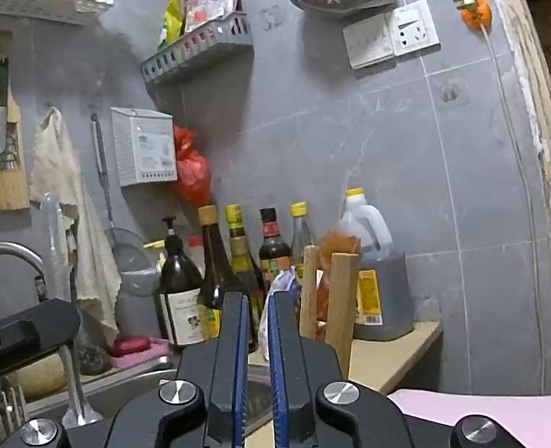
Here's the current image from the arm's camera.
<question>Tell me the distance from the viewpoint to the spot at pixel (251, 148). Report lengths in inches. Digits only.</question>
<answer>36.8</answer>
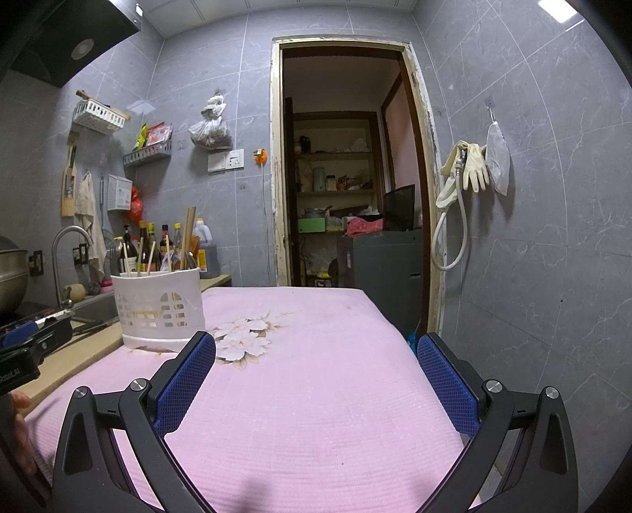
<question>Tell me the distance from the viewpoint to the spot at pixel (309, 437). Report lengths in inches. Digits only.</question>
<answer>6.8</answer>
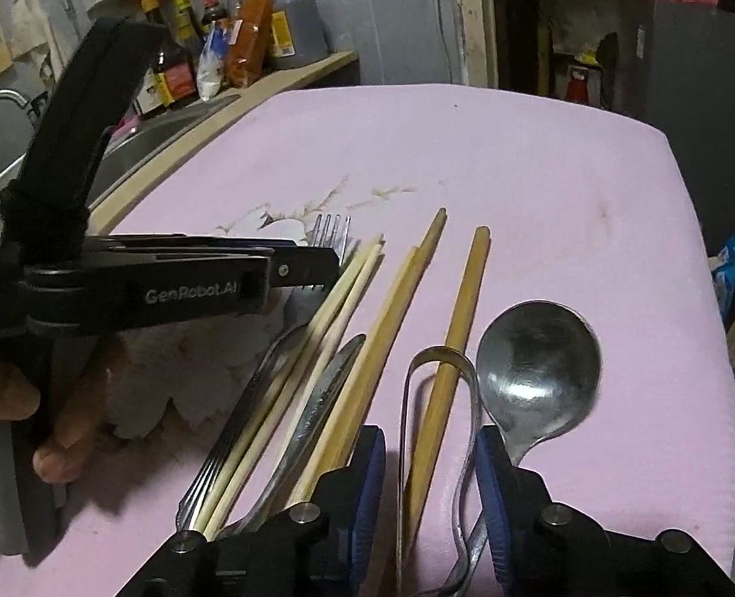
<question>Tell me the distance from the viewpoint to the spot at pixel (718, 145). Report lengths in inches. Digits only.</question>
<answer>27.5</answer>
